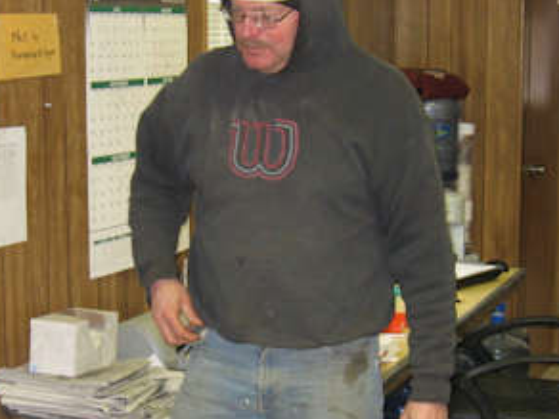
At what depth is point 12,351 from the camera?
2967 mm

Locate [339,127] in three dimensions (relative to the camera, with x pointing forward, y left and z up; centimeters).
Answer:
(239, -11, 15)

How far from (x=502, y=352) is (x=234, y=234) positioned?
7.46 feet

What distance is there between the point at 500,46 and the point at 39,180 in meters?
2.95

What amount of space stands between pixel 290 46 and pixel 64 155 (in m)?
0.89

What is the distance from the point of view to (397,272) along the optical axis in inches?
97.8

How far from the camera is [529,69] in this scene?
18.7 ft

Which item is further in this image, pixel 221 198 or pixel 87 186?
pixel 87 186

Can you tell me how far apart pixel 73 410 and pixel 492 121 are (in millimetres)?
3168

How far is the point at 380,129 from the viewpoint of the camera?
240 centimetres

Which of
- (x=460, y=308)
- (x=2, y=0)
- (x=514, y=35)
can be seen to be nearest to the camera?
(x=2, y=0)

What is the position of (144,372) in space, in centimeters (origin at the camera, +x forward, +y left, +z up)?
(300, 32, -38)

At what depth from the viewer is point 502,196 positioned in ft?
18.4

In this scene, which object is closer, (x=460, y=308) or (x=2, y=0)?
(x=2, y=0)

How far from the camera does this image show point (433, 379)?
2462 millimetres

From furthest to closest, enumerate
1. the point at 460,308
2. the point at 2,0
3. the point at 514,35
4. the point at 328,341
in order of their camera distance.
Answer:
the point at 514,35 > the point at 460,308 > the point at 2,0 > the point at 328,341

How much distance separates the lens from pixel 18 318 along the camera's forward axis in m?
2.98

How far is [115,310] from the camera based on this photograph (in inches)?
133

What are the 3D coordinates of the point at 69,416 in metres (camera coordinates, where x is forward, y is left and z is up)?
(2.85, 0.47, -0.46)

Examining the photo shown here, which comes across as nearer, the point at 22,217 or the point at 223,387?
the point at 223,387

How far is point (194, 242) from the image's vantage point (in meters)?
2.54

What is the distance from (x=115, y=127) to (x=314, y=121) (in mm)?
1031

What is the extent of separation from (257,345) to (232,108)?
454 millimetres
